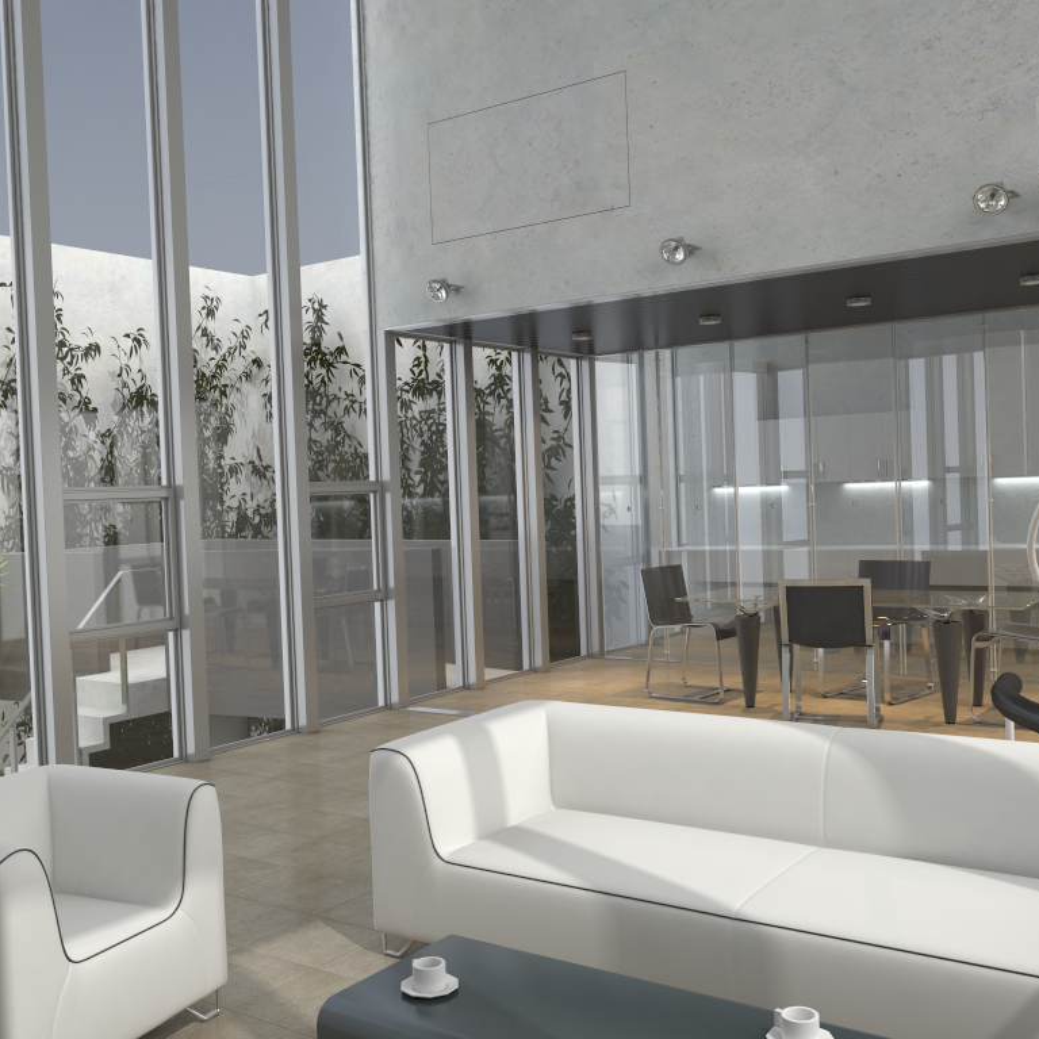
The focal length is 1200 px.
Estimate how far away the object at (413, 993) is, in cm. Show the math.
Edge pixels: (400, 987), (458, 986)
True size: about 13.4 cm
Apparent size = sqrt((458 - 400)^2 + (987 - 986)^2) = 58 px
Depth = focal length * true size / apparent size = 1200 * 13.4 / 58 = 277.2 cm
